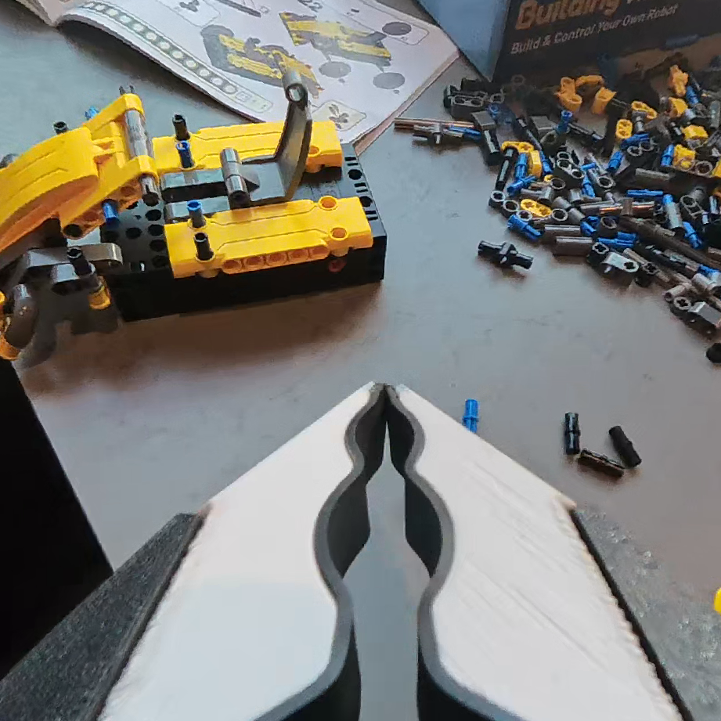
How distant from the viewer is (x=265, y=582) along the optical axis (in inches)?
3.18

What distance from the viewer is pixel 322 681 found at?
2.58 inches

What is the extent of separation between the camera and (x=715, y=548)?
20.4 cm

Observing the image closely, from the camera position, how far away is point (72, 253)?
222 mm

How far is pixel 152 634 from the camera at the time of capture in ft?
0.24

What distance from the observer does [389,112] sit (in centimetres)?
33.9

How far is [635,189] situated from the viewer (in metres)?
0.31
